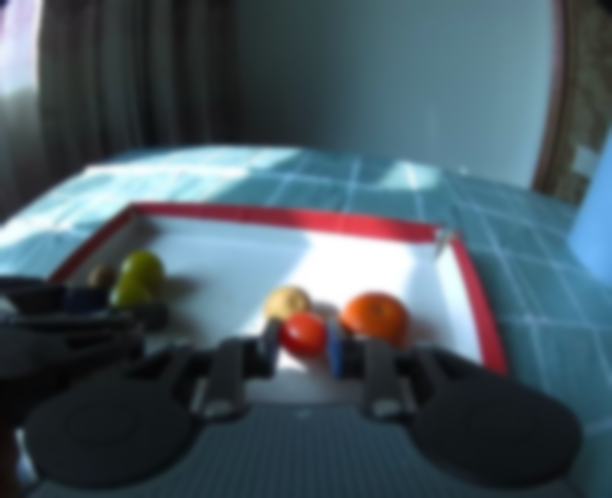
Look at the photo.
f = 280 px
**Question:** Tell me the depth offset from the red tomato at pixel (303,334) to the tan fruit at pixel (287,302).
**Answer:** ~41 mm

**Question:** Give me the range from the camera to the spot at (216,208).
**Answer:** ~257 mm

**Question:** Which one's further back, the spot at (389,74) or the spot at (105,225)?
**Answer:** the spot at (389,74)

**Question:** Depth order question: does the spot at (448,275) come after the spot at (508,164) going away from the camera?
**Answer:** nope

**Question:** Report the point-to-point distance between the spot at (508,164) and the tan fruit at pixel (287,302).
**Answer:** ~957 mm

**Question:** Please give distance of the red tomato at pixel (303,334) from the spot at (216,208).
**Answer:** ~173 mm

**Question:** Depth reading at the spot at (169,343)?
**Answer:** ~169 mm

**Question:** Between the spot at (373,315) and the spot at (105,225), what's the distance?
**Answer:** ~252 mm

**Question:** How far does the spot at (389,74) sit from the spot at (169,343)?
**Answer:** ~998 mm

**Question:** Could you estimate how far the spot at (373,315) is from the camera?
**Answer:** ~152 mm

